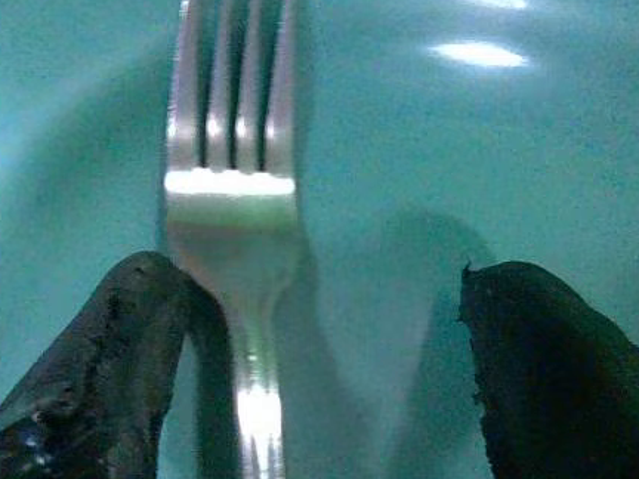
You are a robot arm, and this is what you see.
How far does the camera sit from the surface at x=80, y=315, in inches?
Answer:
3.1
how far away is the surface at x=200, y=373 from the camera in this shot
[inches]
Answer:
3.9
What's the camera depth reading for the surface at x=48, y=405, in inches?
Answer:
2.5
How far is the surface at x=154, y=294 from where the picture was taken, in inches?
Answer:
3.4
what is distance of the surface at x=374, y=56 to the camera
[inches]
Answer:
4.6
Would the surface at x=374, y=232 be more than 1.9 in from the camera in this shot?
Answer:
Yes.
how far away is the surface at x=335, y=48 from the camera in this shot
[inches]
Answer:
4.5
